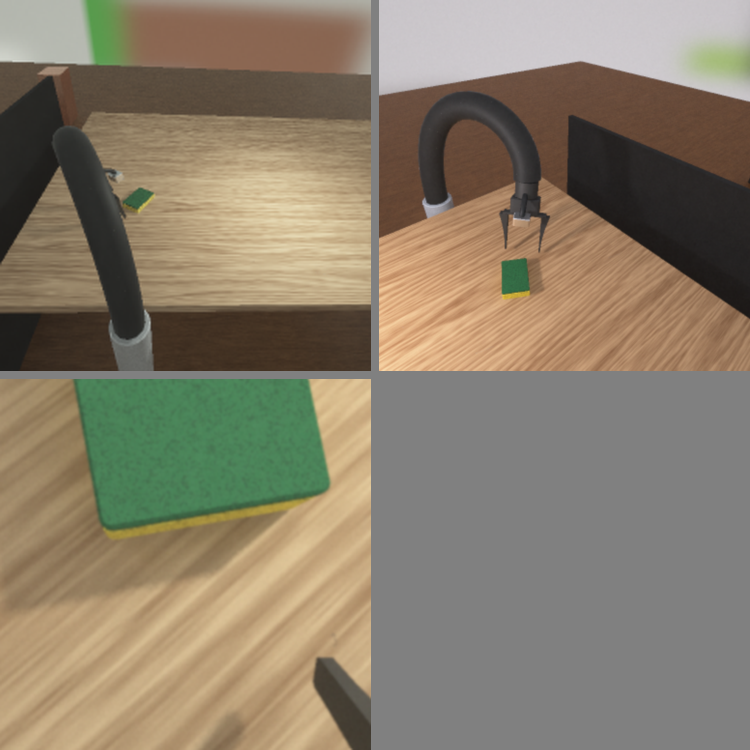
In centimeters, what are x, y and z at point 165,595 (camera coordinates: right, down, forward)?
(-0.6, 1.0, 12.5)

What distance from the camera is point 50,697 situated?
11.9 cm

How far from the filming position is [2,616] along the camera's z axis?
11.8 cm

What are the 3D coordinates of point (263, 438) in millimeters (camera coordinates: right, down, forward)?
(21, -34, 106)

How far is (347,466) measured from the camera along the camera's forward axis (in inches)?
5.34

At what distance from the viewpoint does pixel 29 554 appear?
0.394 ft

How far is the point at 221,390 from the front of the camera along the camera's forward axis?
0.345 feet

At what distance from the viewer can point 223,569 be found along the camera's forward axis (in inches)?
5.03

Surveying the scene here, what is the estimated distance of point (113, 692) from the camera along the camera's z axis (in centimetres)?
12.1

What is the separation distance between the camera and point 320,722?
0.129m

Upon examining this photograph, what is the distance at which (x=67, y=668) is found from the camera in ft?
0.393

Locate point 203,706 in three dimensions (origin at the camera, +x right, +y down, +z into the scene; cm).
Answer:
(0.6, 4.5, 12.5)
